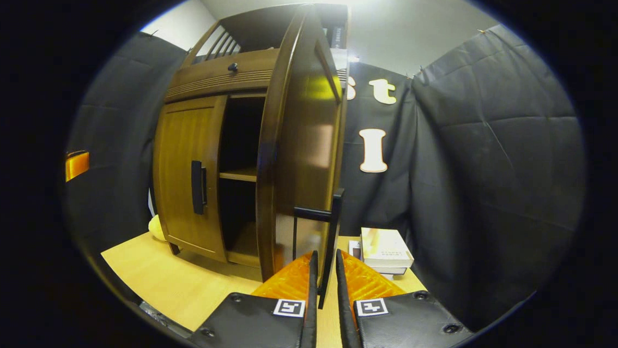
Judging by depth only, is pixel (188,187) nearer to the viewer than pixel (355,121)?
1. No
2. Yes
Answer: 2.
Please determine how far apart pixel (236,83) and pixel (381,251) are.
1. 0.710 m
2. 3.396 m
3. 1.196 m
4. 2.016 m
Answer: 1.
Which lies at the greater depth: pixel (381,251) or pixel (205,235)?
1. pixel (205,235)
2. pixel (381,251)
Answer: 2.
